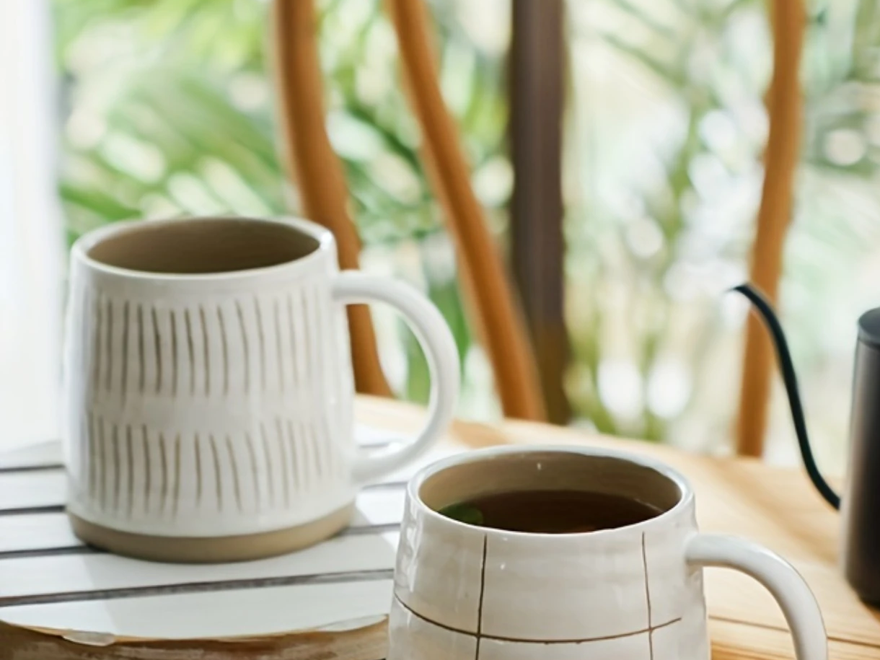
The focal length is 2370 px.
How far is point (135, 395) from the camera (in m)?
0.831
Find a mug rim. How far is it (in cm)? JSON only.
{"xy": [553, 450], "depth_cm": 75.6}
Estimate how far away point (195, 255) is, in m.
0.906
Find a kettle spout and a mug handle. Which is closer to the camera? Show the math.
Kettle spout: pixel (789, 389), depth: about 93.1 cm
Mug handle: pixel (803, 645), depth: about 69.7 cm
Compare the depths: 69.7 < 93.1
Answer: mug handle
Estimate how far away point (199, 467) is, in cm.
83.7
